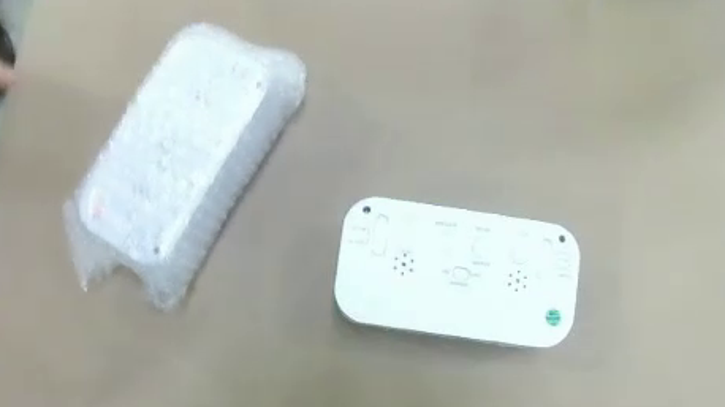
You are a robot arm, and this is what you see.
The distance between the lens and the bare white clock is 302 mm.
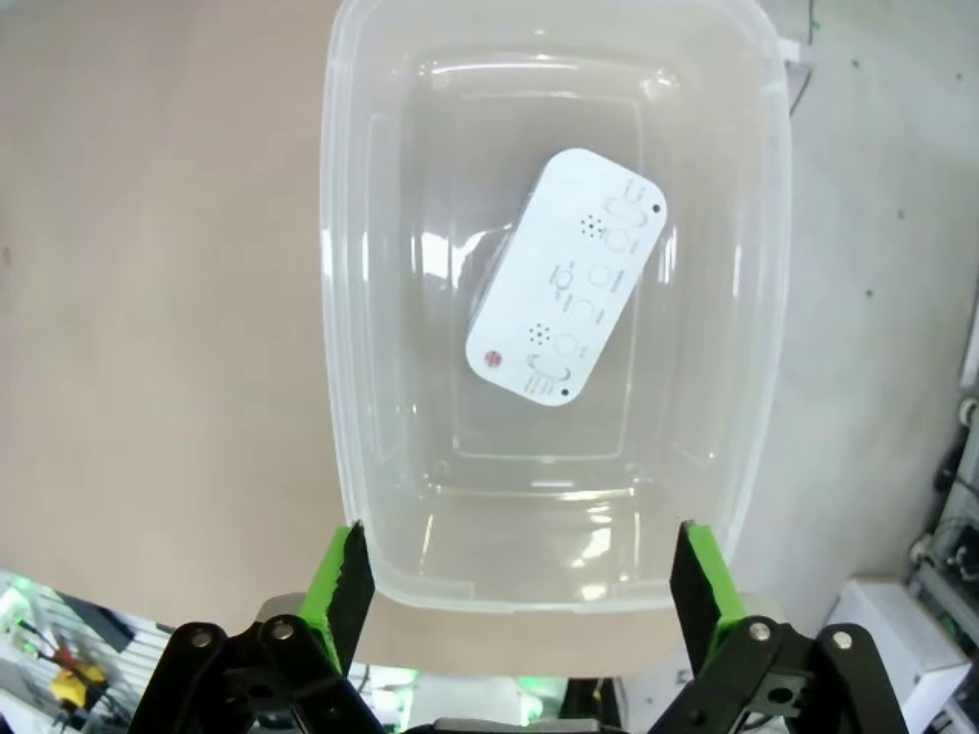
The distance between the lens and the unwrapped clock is 287 mm.
